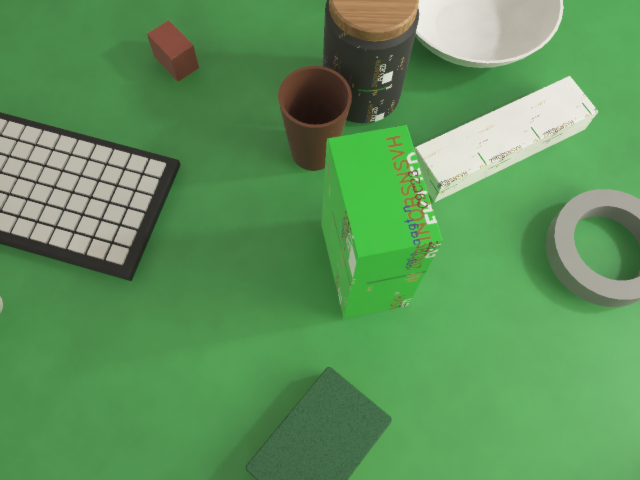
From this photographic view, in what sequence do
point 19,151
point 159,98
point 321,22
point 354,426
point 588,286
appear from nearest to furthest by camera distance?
point 354,426
point 588,286
point 19,151
point 159,98
point 321,22

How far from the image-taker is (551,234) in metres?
0.61

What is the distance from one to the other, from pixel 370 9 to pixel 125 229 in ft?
0.98

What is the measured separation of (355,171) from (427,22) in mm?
333

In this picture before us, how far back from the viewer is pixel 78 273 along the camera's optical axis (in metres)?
0.60

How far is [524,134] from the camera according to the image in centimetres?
62.7

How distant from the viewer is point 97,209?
0.60 metres

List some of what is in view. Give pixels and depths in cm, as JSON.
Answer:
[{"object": "cup", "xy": [313, 106], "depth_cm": 62.2}]

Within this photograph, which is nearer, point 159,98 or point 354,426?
point 354,426

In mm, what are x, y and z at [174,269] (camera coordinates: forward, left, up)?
(601, 138, -28)

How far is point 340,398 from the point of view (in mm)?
534

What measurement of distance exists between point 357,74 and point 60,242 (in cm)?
31.8

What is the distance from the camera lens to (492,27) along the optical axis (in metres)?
0.72

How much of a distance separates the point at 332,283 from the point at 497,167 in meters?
0.21

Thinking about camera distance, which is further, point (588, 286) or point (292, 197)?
point (292, 197)

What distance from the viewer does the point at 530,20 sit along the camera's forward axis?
70.1cm

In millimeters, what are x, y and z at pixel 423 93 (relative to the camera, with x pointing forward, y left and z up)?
(684, -112, 159)

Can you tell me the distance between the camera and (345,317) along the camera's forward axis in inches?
22.95
